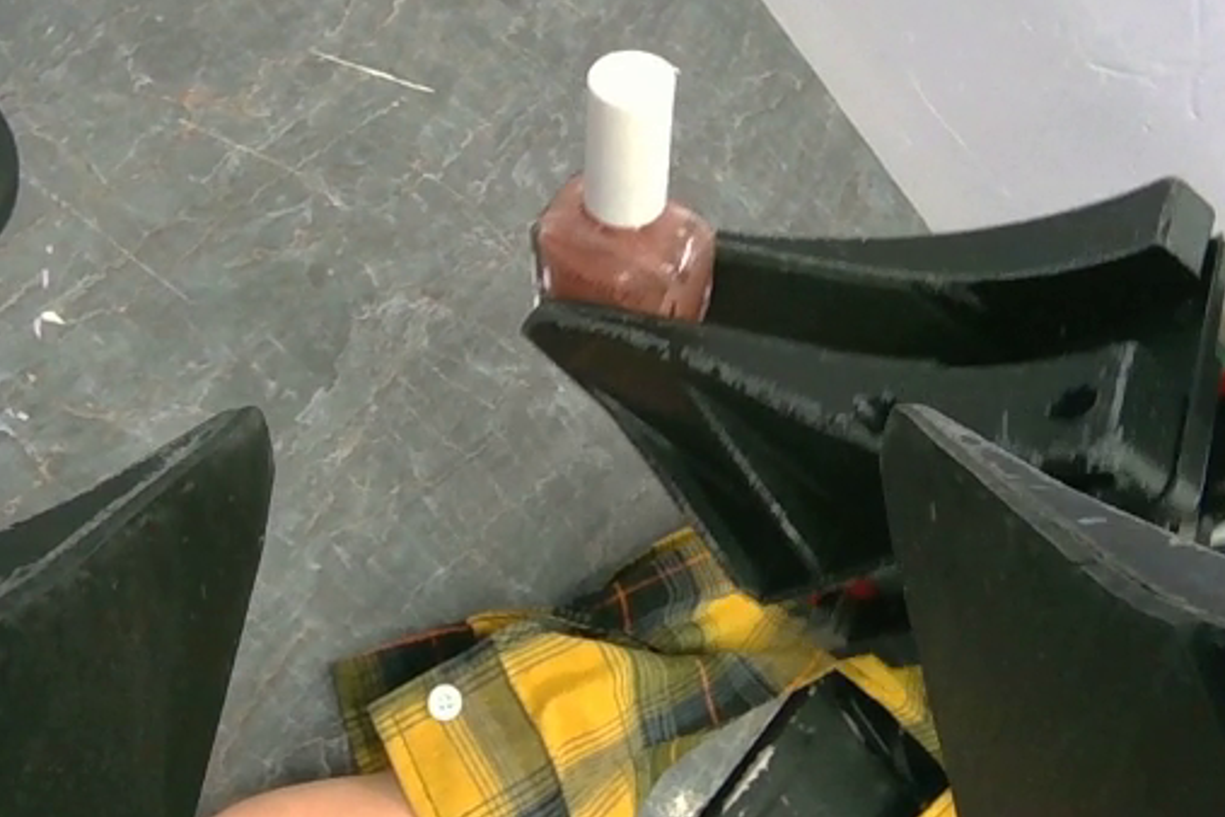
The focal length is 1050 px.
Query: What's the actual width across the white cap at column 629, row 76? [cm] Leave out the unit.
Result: 1.5
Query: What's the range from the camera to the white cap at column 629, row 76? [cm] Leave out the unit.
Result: 18.6
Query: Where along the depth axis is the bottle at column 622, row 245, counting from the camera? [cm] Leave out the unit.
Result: 20.7
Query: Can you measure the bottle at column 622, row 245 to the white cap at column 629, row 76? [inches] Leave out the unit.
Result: 1.4
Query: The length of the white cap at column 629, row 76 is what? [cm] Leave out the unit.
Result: 3.4
